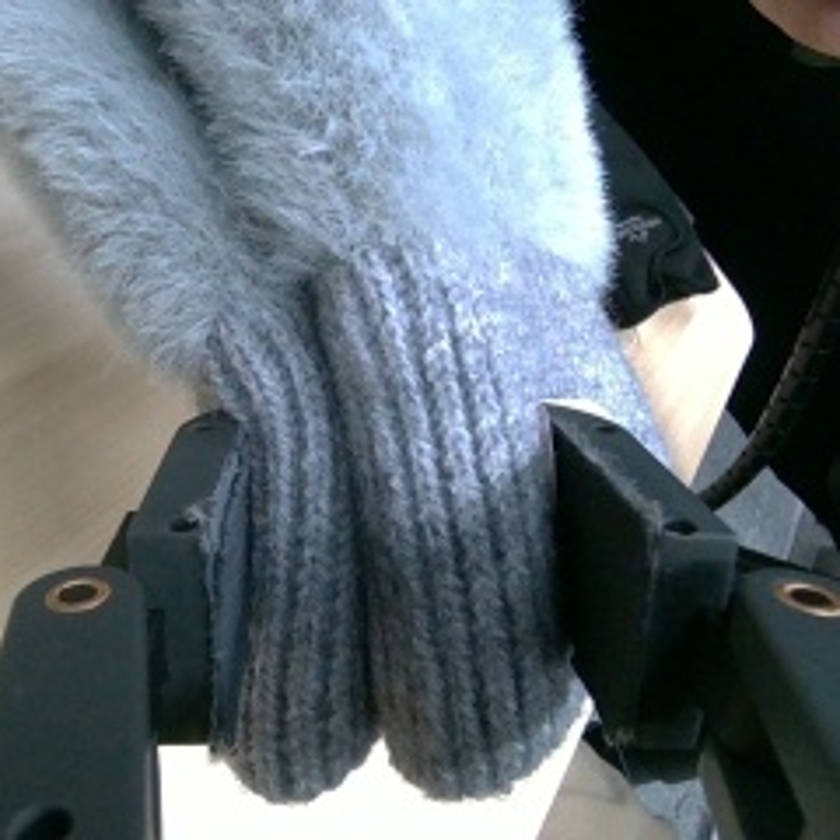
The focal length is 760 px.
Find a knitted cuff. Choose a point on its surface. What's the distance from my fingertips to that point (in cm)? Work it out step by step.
Where the fingertips would meet: at (394, 470), depth: about 11.4 cm
Knitted cuff: at (456, 344), depth: about 9.0 cm
Ahead = object depth - fingertip depth = 9.0 - 11.4 = -2.4 cm
Right of the fingertips: about 0.5 cm
Down from the fingertips: about -1.6 cm
Total distance = sqrt(ahead^2 + right^2 + down^2) = sqrt((-2.4)^2 + 0.5^2 + (-1.6)^2) = 2.9 cm
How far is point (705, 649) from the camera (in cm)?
7.2
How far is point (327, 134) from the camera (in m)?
0.092
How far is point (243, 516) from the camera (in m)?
0.089
